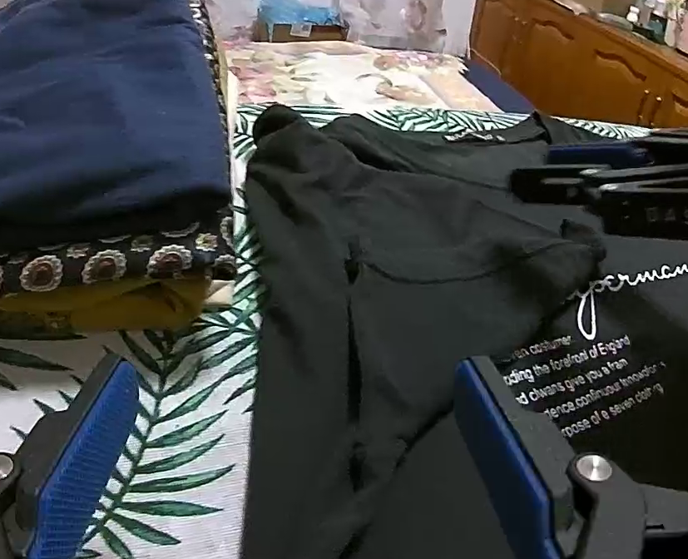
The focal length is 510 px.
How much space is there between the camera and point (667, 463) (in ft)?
0.595

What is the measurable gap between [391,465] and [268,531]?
4.8 centimetres

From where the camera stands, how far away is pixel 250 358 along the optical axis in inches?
8.04

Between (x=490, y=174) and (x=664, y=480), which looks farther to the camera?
(x=490, y=174)

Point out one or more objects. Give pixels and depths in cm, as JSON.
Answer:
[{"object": "bed", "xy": [175, 475], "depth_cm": 15.8}, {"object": "black T-shirt", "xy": [391, 216], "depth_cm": 28.1}]

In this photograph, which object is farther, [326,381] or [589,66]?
[589,66]

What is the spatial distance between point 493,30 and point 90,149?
2247 millimetres

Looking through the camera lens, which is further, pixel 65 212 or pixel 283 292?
pixel 283 292

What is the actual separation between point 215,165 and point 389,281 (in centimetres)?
10.0

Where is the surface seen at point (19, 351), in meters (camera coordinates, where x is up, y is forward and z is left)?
(-0.032, 0.180, 0.132)

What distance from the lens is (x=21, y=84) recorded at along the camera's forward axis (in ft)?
0.660

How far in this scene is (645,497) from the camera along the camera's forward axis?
7.3cm

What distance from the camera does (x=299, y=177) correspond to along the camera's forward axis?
27.6 cm

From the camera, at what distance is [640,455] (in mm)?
184

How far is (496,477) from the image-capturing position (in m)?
0.092

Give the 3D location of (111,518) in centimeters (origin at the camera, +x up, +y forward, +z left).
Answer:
(-7.9, 14.1, 7.2)

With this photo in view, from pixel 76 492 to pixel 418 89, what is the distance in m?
1.265

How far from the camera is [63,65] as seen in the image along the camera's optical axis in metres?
0.211
